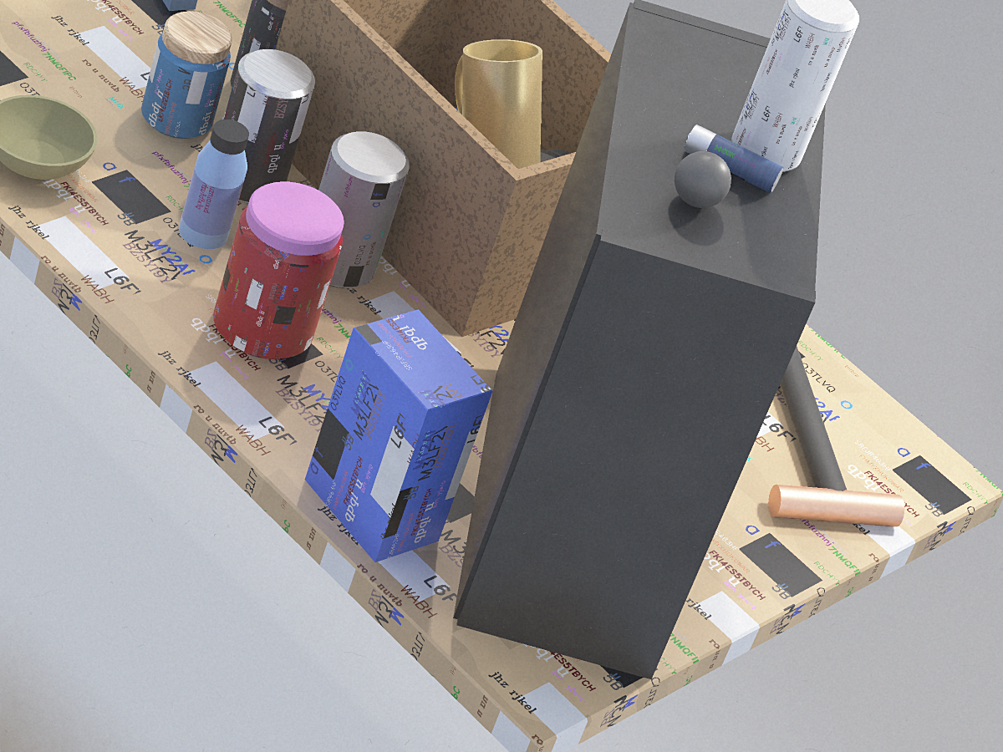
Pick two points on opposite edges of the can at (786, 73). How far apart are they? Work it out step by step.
True size ≈ 5.3 cm
Opposite edges: (760, 63), (829, 91)
Size in pixels = sqrt((829 - 760)^2 + (91 - 63)^2) = 74 px
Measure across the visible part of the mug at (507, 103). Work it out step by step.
True size ≈ 7.1 cm
Opposite edges: (457, 102), (541, 104)
Size in pixels = sqrt((541 - 457)^2 + (104 - 102)^2) = 84 px
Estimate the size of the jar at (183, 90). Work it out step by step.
True size ≈ 10.9 cm
Opposite edges: (172, 136), (203, 13)
Size in pixels = sqrt((203 - 172)^2 + (136 - 13)^2) = 127 px
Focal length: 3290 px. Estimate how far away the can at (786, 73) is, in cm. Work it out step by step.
Depth = focal length * true size / size in pixels = 3290 * 5.3 / 74 = 235.6 cm
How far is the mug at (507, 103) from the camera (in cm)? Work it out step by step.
Depth = focal length * true size / size in pixels = 3290 * 7.1 / 84 = 278.1 cm
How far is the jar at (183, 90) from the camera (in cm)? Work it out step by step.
Depth = focal length * true size / size in pixels = 3290 * 10.9 / 127 = 282.4 cm
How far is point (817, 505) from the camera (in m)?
2.682
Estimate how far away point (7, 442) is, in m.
3.456
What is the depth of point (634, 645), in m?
2.488
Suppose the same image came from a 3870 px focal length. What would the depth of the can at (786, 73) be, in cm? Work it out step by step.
Depth = focal length * true size / size in pixels = 3870 * 5.3 / 74 = 277.2 cm
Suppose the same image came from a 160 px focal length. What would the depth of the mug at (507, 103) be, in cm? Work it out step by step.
Depth = focal length * true size / size in pixels = 160 * 7.1 / 84 = 13.5 cm
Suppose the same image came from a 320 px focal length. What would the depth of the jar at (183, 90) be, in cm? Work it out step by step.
Depth = focal length * true size / size in pixels = 320 * 10.9 / 127 = 27.5 cm
